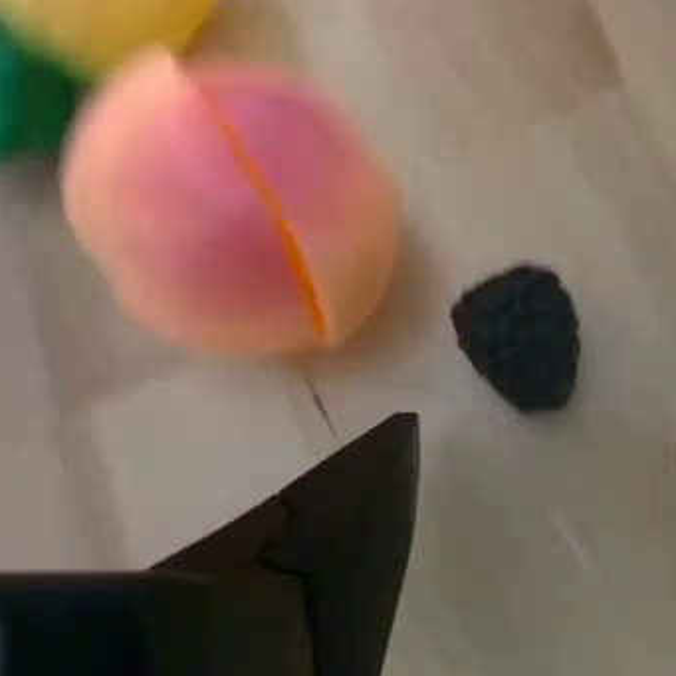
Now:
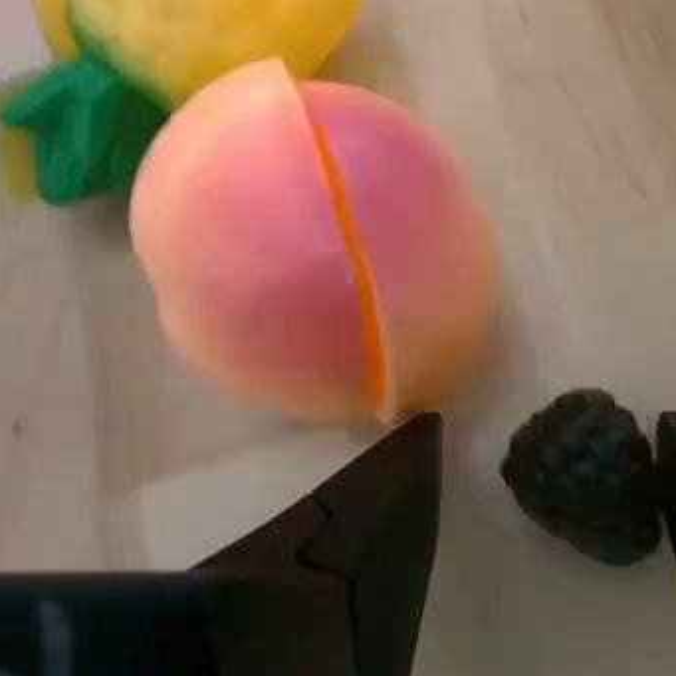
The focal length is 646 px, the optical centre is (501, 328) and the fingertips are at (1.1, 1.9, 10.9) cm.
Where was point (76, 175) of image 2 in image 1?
out of view
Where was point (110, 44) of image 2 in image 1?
[7, 24]
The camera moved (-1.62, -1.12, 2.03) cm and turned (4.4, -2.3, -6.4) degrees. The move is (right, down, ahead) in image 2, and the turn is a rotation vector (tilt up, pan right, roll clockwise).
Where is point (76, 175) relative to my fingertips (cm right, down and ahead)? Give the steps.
Match in image 1: out of view, so can't triangulate
Estimated depth ≈ 11.3 cm
Right of the camera = (x − centre x) × depth / focal length = (76 − 501) × 11.3 / 646 = -7.4 cm
Down from the camera = (y − centre y) × depth / focal length = (175 − 328) × 11.3 / 646 = -2.7 cm
From the fingertips = (right, down, depth) − fingertips = (-7.4, -2.7, 11.3) − (1.1, 1.9, 10.9) = (-8.5, -4.6, 0.4) cm
Between the fingers? no
